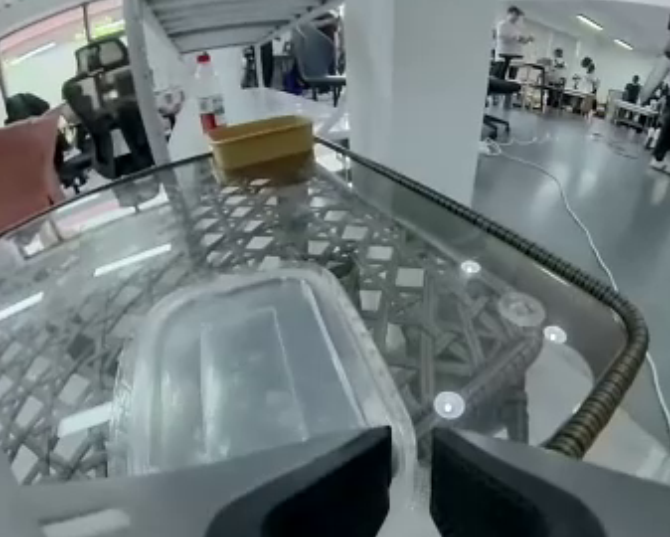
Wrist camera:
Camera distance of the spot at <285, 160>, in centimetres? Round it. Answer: 53 centimetres
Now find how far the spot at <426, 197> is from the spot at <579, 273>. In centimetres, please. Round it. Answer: 20 centimetres
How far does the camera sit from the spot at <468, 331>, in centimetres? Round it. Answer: 19 centimetres
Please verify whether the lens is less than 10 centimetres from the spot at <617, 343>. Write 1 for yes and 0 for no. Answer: 0
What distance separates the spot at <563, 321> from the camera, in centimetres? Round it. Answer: 18 centimetres
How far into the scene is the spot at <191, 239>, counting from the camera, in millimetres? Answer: 345 millimetres
